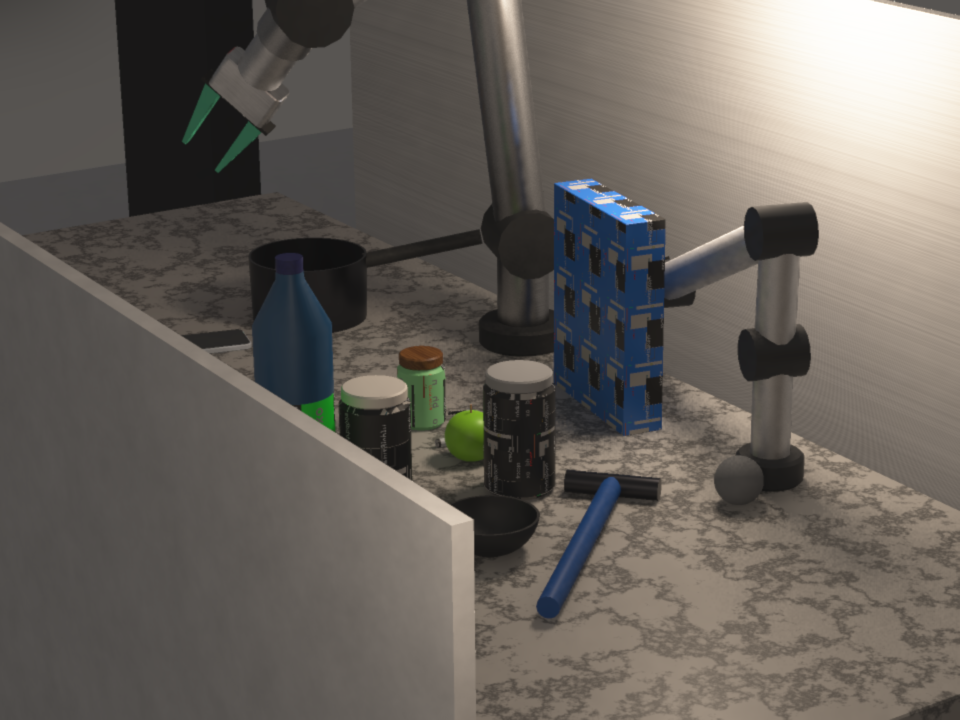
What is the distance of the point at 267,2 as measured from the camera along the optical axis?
2623 millimetres

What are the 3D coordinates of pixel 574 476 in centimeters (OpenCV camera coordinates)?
(11.0, 13.5, 251.3)

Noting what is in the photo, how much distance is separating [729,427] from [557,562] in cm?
45.5

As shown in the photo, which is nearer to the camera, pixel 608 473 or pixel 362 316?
pixel 608 473

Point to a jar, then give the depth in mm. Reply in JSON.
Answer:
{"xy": [424, 385], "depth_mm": 2693}

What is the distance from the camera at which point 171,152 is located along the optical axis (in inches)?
219.02

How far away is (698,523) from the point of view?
2441 millimetres

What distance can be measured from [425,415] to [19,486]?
1.668 feet

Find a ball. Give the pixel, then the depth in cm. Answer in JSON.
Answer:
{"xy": [738, 480], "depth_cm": 245.6}

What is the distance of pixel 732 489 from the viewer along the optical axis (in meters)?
2.460

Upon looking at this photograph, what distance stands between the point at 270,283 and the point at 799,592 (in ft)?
3.499

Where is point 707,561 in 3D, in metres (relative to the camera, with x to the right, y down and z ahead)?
(0.246, 0.218, 2.346)

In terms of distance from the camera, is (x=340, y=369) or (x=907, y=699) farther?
(x=340, y=369)

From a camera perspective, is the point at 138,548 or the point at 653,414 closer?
the point at 138,548

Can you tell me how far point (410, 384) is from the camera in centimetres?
269.5

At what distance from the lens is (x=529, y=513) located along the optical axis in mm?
2396

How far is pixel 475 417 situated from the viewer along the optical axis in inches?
102.30

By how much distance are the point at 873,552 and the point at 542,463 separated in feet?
1.284

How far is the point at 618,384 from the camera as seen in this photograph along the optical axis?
2.684 meters
